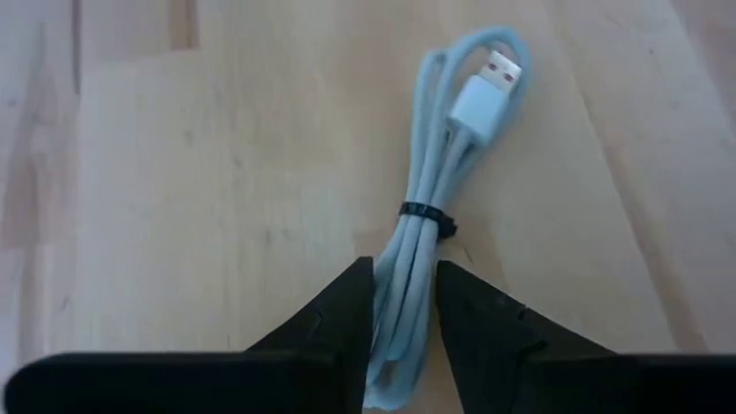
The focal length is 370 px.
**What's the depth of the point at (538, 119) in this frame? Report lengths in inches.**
4.9 inches

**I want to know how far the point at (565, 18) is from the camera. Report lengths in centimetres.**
13.4 centimetres

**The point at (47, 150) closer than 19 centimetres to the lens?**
Yes

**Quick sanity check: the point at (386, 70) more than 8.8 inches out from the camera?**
No

